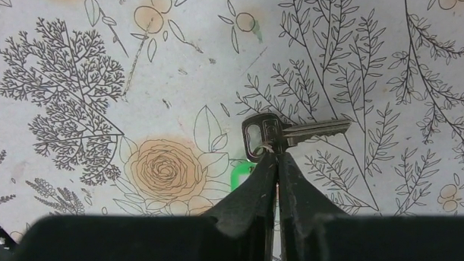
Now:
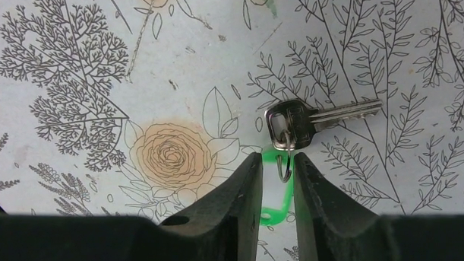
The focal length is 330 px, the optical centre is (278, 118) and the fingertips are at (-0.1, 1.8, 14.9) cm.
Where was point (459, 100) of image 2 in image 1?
[429, 116]
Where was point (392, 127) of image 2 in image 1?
[370, 141]
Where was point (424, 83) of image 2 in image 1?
[397, 100]
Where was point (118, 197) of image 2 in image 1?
[112, 210]
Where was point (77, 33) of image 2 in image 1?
[77, 57]
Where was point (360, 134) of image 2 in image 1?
[340, 147]
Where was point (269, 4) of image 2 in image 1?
[255, 31]
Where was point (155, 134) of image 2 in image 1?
[149, 149]
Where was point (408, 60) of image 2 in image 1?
[382, 80]
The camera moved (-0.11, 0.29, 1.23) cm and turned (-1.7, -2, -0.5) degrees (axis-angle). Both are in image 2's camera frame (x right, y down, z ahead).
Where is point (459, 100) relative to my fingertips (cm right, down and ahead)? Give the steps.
Match in image 1: (429, 116)
Lens distortion: small
Without the rotation = (429, 116) rotated by (1.7, 2, 0.5) degrees = (443, 107)
Shift in x = 443 - 459 = -16 px
Pixels from centre = 443 - 278 = 165 px
Depth = (focal length · move right - pixels from centre · move ahead) / shift = (330 · (-0.11) - 165 · 1.23) / (-16) = (-36.3 - 202.95) / (-16) = -239.25 / (-16) = 15.0 cm
Right of the camera = (x - centre x) · depth / focal length = (459 - 278) · 15.0 / 330 = 8.2 cm
Down from the camera = (y - centre y) · depth / focal length = (100 - 118) · 15.0 / 330 = -0.8 cm
Offset = (right, down, depth) - fingertips = (8.2, -0.8, 15.0) - (-0.1, 1.8, 14.9) = (8.3, -2.6, 0.1) cm
Is that point where the fingertips would close? no
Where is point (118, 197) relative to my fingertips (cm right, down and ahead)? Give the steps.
Match in image 1: (112, 210)
Lens distortion: small
Without the rotation = (112, 210) rotated by (1.7, 2, 0.5) degrees = (127, 197)
Shift in x = 127 - 118 = 9 px, too small to triangulate
Estimated depth ≈ 17.6 cm
Right of the camera = (x - centre x) · depth / focal length = (118 - 278) · 17.6 / 330 = -8.5 cm
Down from the camera = (y - centre y) · depth / focal length = (197 - 118) · 17.6 / 330 = 4.2 cm
Offset = (right, down, depth) - fingertips = (-8.5, 4.2, 17.6) - (-0.1, 1.8, 14.9) = (-8.4, 2.4, 2.7) cm
Is that point where the fingertips would close? no
